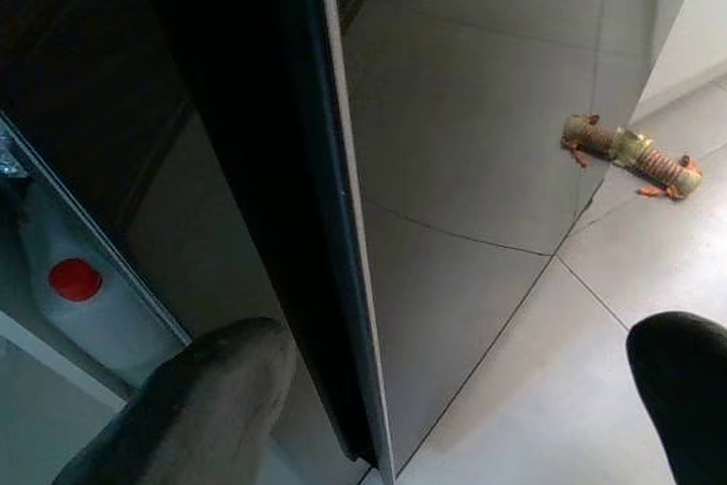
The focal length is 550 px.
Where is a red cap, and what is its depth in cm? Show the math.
Position in the image: (73, 276)
Opposite edges: (60, 294), (89, 265)
Apparent span = √((89 - 60)² + (294 - 265)²) = 41 px
Actual span ≈ 3.8 cm
Distance from the camera = focal length · actual span / apparent span = 550 · 3.8 / 41 = 51.0 cm
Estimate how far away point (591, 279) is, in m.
0.856
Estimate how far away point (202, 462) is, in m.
0.067
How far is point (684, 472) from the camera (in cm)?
8.6
